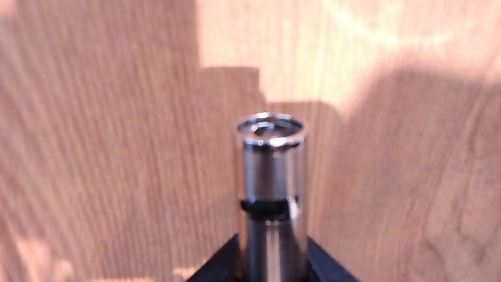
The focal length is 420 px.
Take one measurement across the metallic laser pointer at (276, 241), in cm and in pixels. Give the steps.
True size ≈ 1.5 cm
Edges: (239, 243), (307, 241)
Size in pixels = √((307 - 239)² + (243 - 241)²) = 68 px
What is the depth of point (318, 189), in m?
0.140
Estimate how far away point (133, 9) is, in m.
0.120
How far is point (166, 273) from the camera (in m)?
0.153
